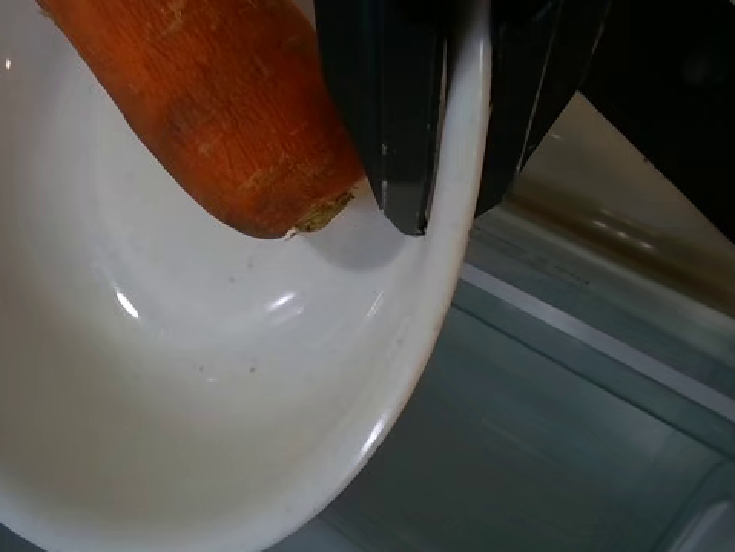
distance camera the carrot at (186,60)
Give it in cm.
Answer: Around 10.3 cm
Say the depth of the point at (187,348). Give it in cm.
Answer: Around 14.9 cm
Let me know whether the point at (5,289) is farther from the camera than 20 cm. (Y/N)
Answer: N
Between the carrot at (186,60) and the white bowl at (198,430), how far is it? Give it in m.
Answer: Around 0.077 m
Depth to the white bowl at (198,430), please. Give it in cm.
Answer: Around 13.4 cm
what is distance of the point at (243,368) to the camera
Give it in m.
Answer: Around 0.140 m
